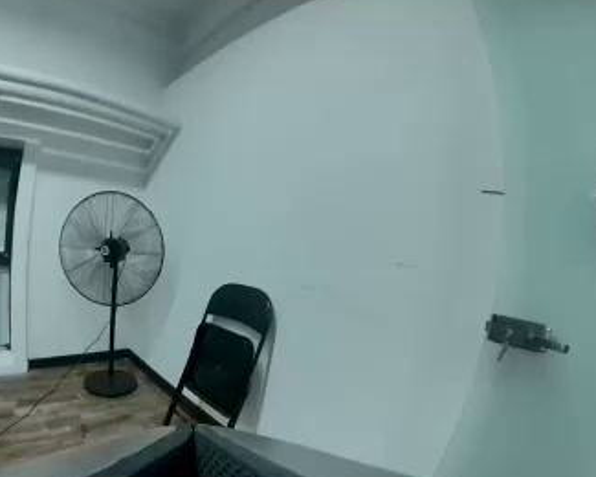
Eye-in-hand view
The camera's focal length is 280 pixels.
1. depth of pixel <151, 226>
Give it in millimetres.
1703 millimeters
2. distance from camera to pixel <288, 160>? Give it in millimetres.
1381 millimeters
3. Which has the lower depth value, pixel <446, 399> or pixel <176, 55>?
Pixel <446, 399>
4. How far back from the lens is pixel <376, 219>? Give it in millimetres.
1120 millimeters
5. What's the distance between pixel <151, 226> and pixel <376, 219>? Give it in millimetres.
1396 millimeters
6. Under 2000 millimeters from the camera, pixel <371, 131>? Answer yes or no.
Yes
7. what is distance of pixel <10, 444> to the camera
Give it in millimetres.
606 millimeters
